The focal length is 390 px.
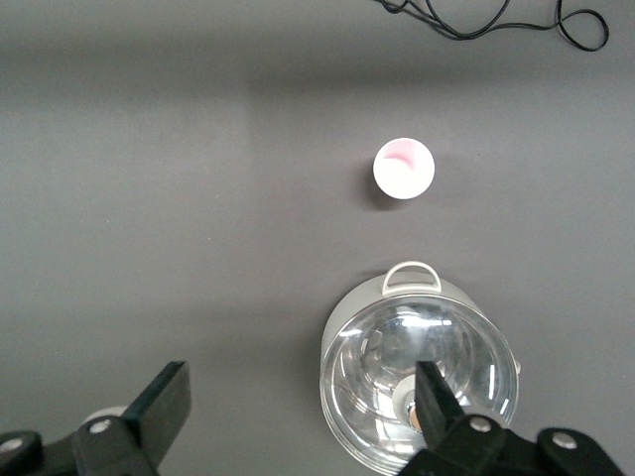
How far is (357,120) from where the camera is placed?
563mm

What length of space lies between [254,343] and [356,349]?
0.167 metres

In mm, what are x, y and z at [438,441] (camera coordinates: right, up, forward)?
(36, -62, 117)

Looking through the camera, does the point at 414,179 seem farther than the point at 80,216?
No

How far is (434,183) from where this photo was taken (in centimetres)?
56.7

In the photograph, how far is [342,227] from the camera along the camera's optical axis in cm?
58.0

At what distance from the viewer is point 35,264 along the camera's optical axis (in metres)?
0.610

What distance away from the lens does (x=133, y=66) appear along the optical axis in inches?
22.38

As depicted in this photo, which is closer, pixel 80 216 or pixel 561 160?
pixel 561 160

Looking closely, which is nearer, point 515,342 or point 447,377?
point 447,377

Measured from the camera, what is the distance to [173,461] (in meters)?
0.637

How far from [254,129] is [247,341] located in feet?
1.077

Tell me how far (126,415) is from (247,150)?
497 mm

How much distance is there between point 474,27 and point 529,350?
487 mm

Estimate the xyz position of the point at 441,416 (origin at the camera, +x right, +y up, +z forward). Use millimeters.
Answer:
(36, -53, 115)

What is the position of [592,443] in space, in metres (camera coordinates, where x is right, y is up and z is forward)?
(0.068, -0.051, 0.095)

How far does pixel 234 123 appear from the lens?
571 millimetres

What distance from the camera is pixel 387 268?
0.584 m

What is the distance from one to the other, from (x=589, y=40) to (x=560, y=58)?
0.045 m

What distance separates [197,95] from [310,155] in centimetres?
18.9

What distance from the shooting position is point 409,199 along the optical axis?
572 mm
